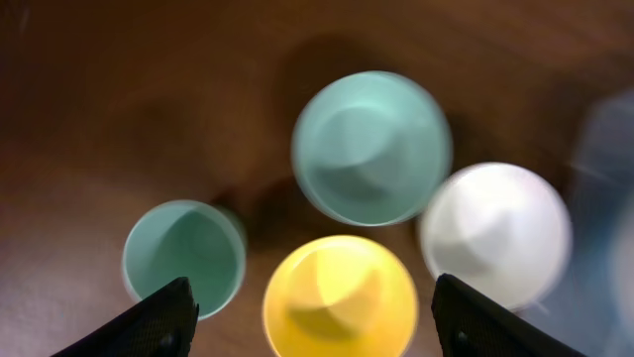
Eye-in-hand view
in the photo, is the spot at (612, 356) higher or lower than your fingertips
lower
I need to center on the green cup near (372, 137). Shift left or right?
right
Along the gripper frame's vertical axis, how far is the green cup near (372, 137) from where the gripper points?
down by 2.3 centimeters
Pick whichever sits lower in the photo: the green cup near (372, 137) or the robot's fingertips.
the robot's fingertips
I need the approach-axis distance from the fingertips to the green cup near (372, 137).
21.2 centimeters
